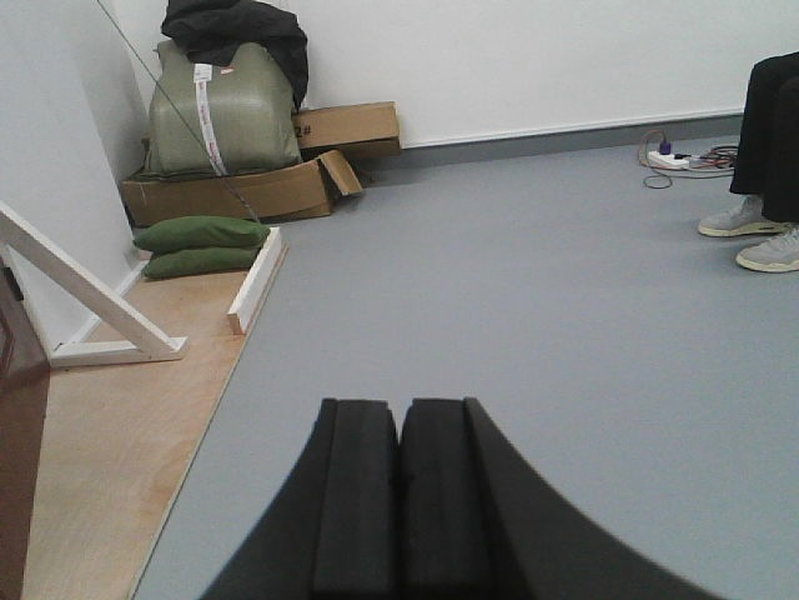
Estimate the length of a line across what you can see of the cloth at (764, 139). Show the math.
Actual size ≈ 45.8 cm
Opposite edges: (764, 60), (764, 215)
Size in the image = 215 - 60 = 155 px
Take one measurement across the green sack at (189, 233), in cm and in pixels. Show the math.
Actual size ≈ 47.5 cm
Opposite edges: (135, 237), (268, 228)
Size in the image = sqrt((268 - 135)^2 + (237 - 228)^2) = 133 px
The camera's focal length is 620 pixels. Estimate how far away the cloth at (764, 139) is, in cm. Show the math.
Distance = focal length * actual size / size in the image = 620 * 45.8 / 155 = 183.2 cm
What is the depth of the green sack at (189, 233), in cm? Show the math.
Distance = focal length * actual size / size in the image = 620 * 47.5 / 133 = 221.4 cm
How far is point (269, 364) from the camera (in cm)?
174.0
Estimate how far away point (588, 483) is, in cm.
123.8
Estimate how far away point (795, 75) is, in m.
1.78
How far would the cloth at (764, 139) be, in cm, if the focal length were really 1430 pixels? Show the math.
Distance = focal length * actual size / size in the image = 1430 * 45.8 / 155 = 422.5 cm
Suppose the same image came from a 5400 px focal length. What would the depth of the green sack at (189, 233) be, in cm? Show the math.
Distance = focal length * actual size / size in the image = 5400 * 47.5 / 133 = 1928.6 cm
